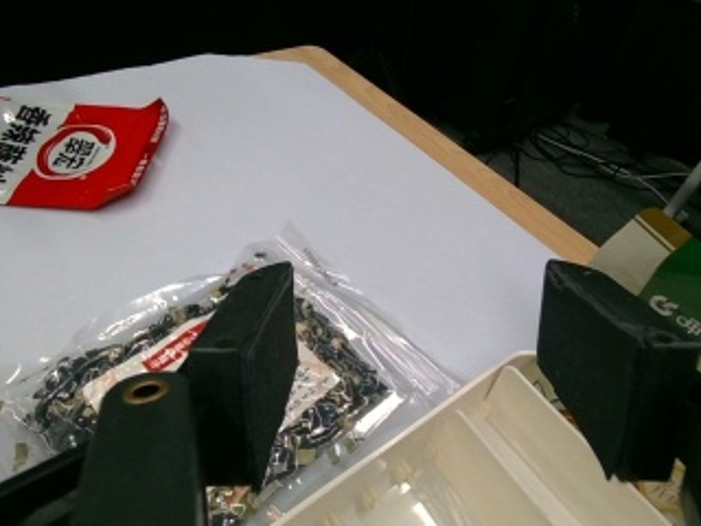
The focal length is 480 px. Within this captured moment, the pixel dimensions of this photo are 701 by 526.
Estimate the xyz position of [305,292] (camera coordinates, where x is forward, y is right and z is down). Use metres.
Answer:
(0.365, -0.033, 0.022)

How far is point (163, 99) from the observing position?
0.548 m

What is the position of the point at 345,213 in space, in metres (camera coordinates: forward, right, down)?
(0.450, -0.004, -0.046)

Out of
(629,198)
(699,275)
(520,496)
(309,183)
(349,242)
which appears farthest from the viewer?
(629,198)

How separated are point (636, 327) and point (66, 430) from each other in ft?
0.982

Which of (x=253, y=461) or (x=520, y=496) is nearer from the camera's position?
(x=253, y=461)

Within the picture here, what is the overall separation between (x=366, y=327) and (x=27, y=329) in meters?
0.229

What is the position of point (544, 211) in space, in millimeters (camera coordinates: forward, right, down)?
(517, 216, -57)

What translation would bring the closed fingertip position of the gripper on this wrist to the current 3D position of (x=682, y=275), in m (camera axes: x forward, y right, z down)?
(0.099, 0.138, -0.001)

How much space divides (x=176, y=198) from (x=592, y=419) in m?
0.418

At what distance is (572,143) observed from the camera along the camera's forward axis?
1.956 meters

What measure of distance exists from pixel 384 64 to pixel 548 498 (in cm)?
154.5

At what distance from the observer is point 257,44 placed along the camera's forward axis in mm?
1281

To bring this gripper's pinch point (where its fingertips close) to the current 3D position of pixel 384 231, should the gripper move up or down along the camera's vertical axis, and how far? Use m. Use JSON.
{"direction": "up", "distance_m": 0.036}

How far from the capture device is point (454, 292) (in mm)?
398

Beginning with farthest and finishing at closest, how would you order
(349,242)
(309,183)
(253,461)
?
1. (309,183)
2. (349,242)
3. (253,461)

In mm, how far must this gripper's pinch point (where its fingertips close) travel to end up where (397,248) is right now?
316

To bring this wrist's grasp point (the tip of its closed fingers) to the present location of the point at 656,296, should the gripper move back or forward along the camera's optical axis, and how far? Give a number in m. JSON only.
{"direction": "forward", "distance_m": 0.109}

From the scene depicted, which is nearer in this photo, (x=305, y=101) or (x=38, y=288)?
(x=38, y=288)

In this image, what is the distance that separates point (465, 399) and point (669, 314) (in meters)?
0.121

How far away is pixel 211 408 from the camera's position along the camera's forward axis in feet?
0.231

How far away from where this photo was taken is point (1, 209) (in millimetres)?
404

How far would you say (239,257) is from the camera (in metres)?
0.394

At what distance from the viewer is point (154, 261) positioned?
38.4 centimetres

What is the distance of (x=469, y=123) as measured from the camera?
5.666 ft

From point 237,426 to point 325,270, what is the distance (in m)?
0.324
